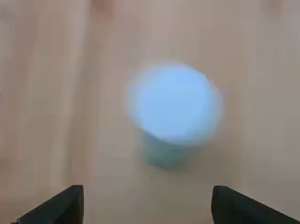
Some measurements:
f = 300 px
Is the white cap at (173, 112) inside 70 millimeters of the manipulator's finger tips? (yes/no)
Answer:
Yes.
